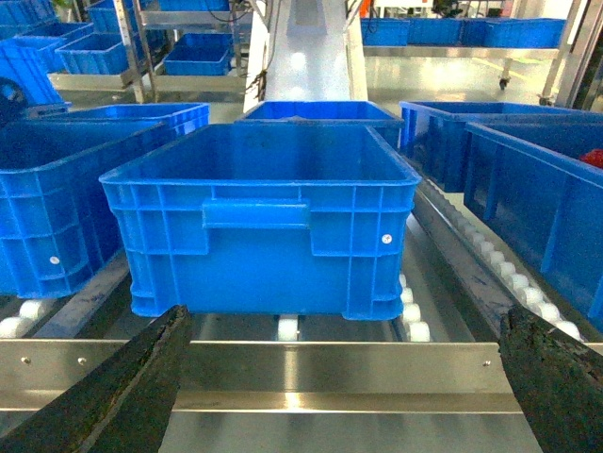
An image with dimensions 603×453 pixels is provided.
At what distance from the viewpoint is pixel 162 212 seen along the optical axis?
14.72 inches

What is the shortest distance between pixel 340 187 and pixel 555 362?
0.289 m

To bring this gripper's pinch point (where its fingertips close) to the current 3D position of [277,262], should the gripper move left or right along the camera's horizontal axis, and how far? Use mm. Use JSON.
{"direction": "left", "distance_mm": 42}

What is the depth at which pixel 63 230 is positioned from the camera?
0.447 m

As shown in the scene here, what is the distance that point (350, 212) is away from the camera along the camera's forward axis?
0.371 m

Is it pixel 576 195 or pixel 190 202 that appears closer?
pixel 190 202

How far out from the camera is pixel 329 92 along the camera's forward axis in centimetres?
148.5

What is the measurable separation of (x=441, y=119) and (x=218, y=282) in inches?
26.98

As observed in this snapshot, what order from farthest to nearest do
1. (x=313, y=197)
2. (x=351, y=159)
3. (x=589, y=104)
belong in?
(x=589, y=104) → (x=351, y=159) → (x=313, y=197)

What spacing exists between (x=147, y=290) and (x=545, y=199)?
0.526 meters

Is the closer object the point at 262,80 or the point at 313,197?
the point at 313,197

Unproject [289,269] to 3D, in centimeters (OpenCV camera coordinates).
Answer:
(-2.0, 3.5, 40.3)

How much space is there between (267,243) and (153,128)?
18.29 inches

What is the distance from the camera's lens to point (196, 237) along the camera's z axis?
1.265 ft

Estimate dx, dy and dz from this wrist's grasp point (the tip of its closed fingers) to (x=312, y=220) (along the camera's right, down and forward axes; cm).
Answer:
(-0.6, -3.9, 27.3)

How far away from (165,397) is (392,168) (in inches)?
15.99

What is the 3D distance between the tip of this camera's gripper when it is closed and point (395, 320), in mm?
385

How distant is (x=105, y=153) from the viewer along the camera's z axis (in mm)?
529

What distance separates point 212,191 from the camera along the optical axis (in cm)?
35.9

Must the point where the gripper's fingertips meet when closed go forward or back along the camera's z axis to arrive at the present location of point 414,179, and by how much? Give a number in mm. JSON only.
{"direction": "forward", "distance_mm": 267}

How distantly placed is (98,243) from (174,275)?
0.176m

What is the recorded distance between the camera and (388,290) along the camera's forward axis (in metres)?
0.415

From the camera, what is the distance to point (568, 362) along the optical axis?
7.8cm

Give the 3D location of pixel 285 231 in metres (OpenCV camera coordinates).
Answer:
(-0.024, -0.005, 0.381)

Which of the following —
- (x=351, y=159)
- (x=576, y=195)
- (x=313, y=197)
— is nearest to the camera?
(x=313, y=197)

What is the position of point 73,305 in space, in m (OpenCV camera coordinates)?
(-0.262, 0.076, 0.419)
